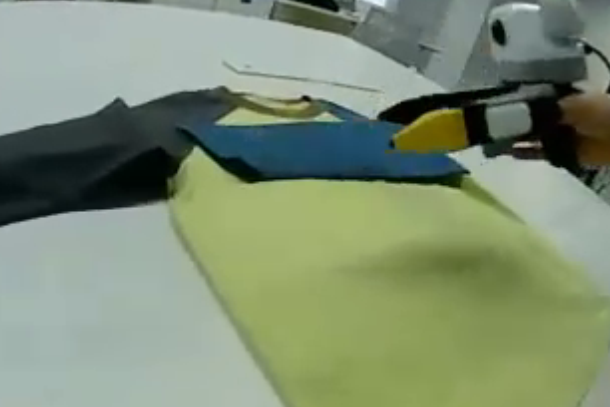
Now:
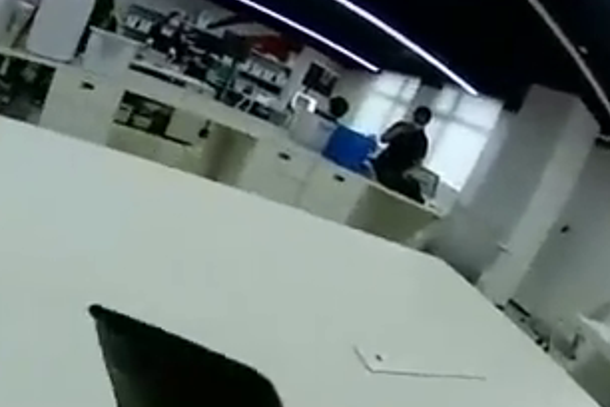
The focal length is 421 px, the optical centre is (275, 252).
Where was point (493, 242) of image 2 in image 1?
[420, 42]
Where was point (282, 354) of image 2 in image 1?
[148, 66]
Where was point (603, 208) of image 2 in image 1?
hidden
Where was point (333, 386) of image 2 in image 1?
[197, 78]
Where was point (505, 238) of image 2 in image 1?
[433, 38]
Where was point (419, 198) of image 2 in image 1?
[332, 7]
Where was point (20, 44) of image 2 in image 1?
out of view
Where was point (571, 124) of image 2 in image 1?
out of view
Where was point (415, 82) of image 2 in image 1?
out of view
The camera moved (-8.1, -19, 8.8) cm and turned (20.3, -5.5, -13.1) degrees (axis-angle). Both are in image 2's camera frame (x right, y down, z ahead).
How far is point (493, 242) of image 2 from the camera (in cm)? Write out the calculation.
Match in image 1: (420, 42)
Lens distortion: too large to triangulate
Estimated depth ≈ 284.7 cm
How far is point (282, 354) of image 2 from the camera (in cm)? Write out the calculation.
Match in image 1: (148, 66)
Lens distortion: too large to triangulate
Estimated depth ≈ 45.7 cm
